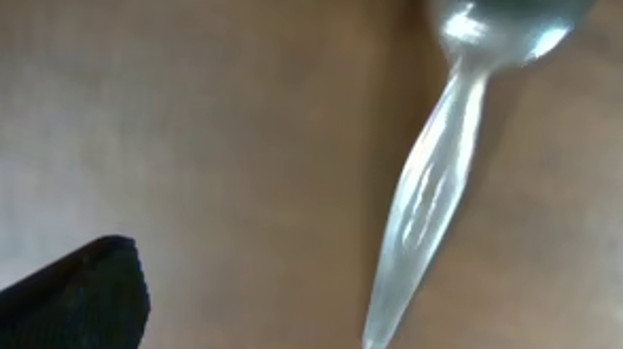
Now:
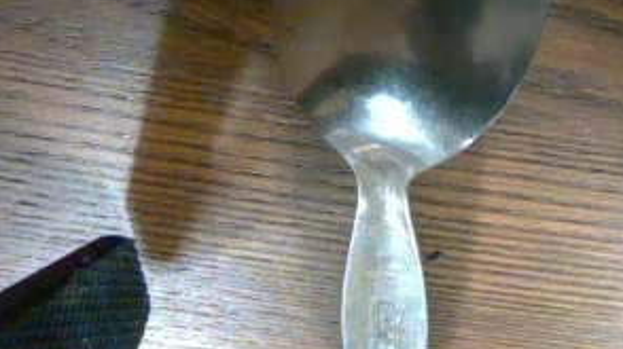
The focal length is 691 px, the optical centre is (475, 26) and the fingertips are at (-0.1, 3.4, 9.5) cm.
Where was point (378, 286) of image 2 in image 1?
[438, 155]
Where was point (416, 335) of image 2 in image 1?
[451, 197]
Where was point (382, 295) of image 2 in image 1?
[439, 162]
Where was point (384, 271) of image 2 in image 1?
[448, 140]
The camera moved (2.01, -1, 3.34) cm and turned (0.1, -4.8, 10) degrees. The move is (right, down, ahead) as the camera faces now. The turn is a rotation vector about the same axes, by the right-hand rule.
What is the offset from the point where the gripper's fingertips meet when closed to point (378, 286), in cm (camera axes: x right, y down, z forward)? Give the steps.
Same point in image 1: (438, 155)
Lens distortion: small
With the camera's turn undone = (438, 155) rotated by (-0.1, 4.8, -10) degrees = (519, 156)
Parallax in x = 519 − 378 = 141 px
Pixels from centre = 519 − 475 = 44 px
Depth = (focal length × move right − pixels from centre × move ahead) ÷ parallax = (691 × 2.01 − 44 × 3.34) ÷ 141 = (1388.91 − 146.96) ÷ 141 = 1241.95 ÷ 141 = 8.8 cm
Right of the camera = (x − centre x) × depth ÷ focal length = (378 − 475) × 8.8 ÷ 691 = -1.2 cm
Down from the camera = (y − centre y) × depth ÷ focal length = (286 − 26) × 8.8 ÷ 691 = 3.3 cm
From the fingertips = (right, down, depth) − fingertips = (-1.2, 3.3, 8.8) − (-0.1, 3.4, 9.5) = (-1.1, -0.1, -0.7) cm
Between the fingers? yes
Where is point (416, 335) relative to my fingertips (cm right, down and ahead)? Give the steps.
Same point in image 1: (451, 197)
Lens distortion: small
With the camera's turn undone = (451, 197) rotated by (-0.1, 4.8, -10) degrees = (539, 195)
Parallax in y = 195 − 335 = -140 px
Pixels from centre = 195 − 26 = 169 px
Depth = (focal length × move down − pixels from centre × move ahead) ÷ parallax = (691 × (-1) − 169 × 3.34) ÷ (-140) = (-691 − 564.46) ÷ (-140) = -1255.46 ÷ (-140) = 9.0 cm
Right of the camera = (x − centre x) × depth ÷ focal length = (416 − 475) × 9.0 ÷ 691 = -0.8 cm
Down from the camera = (y − centre y) × depth ÷ focal length = (335 − 26) × 9.0 ÷ 691 = 4.0 cm
From the fingertips = (right, down, depth) − fingertips = (-0.8, 4.0, 9.0) − (-0.1, 3.4, 9.5) = (-0.7, 0.6, -0.5) cm
Between the fingers? yes
